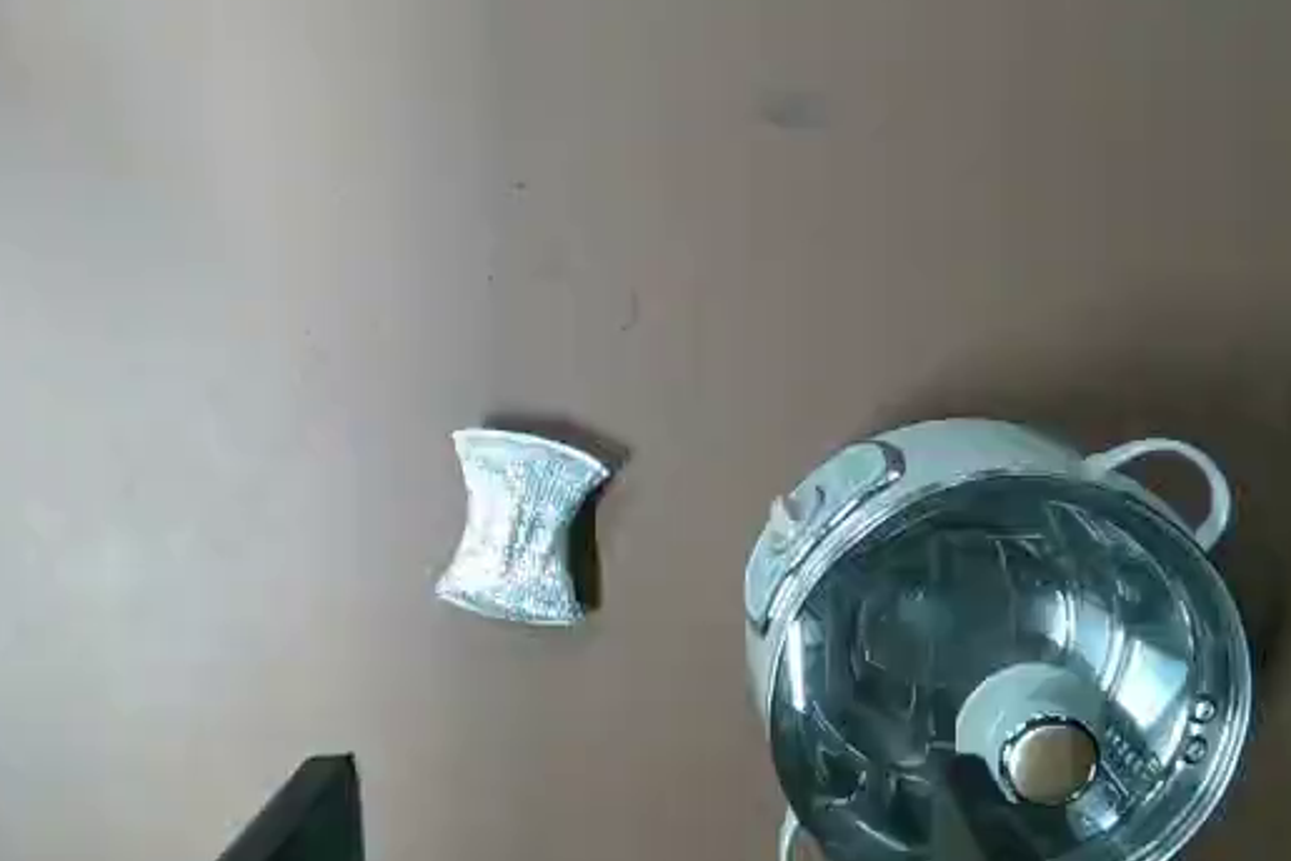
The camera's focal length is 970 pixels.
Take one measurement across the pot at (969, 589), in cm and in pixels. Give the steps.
Actual size ≈ 23.7 cm
Opposite edges: (752, 683), (1242, 631)
Size in pixels = √((1242 − 752)² + (683 − 631)²) = 493 px
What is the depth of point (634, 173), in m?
0.562
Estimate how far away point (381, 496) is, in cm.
59.5
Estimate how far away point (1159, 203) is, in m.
0.564
